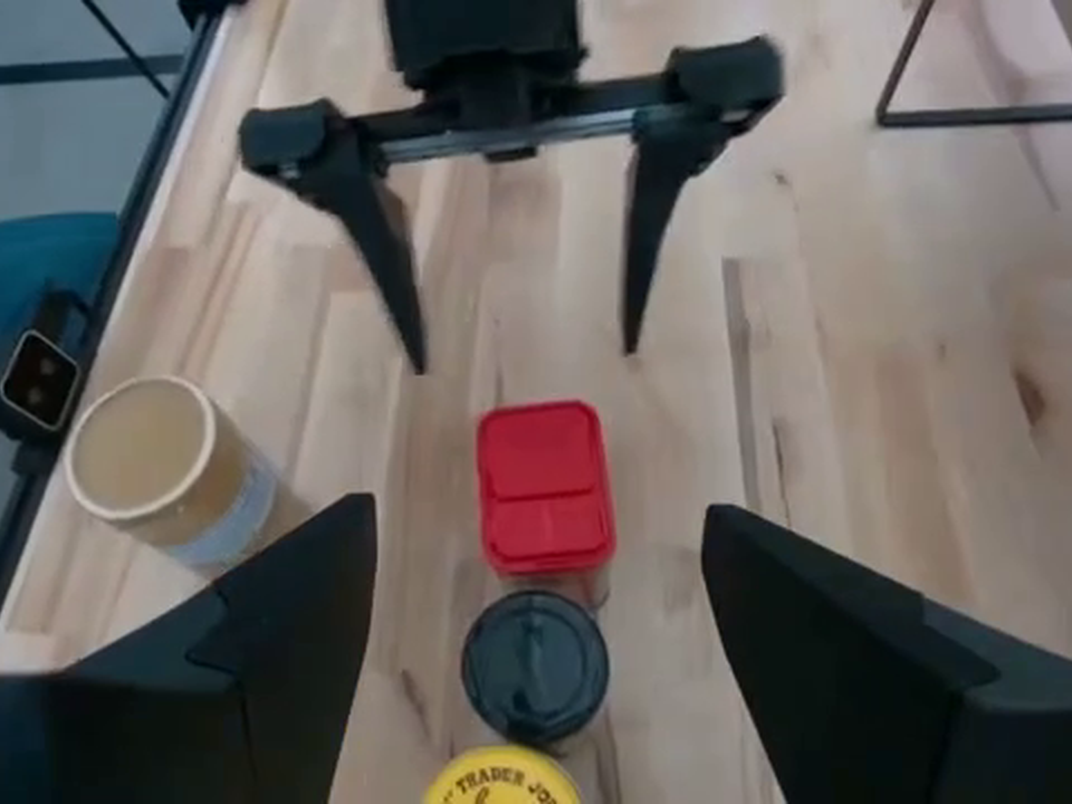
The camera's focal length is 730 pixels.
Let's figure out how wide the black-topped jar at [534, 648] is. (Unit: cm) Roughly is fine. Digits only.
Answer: 4
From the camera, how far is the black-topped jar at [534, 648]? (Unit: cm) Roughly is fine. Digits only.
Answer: 22
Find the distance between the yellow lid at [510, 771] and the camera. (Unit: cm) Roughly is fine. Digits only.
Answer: 20
